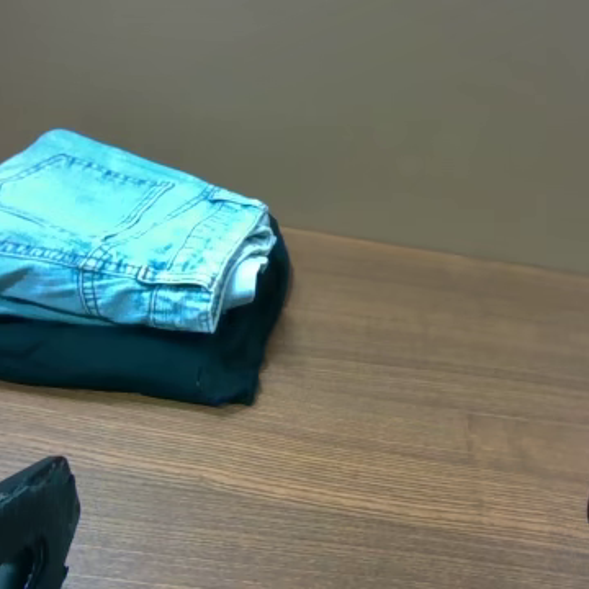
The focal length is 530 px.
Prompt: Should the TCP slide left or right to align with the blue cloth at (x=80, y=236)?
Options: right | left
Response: left

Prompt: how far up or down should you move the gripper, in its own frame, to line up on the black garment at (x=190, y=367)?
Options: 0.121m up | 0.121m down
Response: 0.121m down

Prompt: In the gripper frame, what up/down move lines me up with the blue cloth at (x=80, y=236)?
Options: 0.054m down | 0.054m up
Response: 0.054m down

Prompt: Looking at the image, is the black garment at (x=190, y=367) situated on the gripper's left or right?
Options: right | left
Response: left

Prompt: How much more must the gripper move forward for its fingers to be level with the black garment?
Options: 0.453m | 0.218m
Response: 0.218m

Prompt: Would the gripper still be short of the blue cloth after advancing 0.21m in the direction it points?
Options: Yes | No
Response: Yes

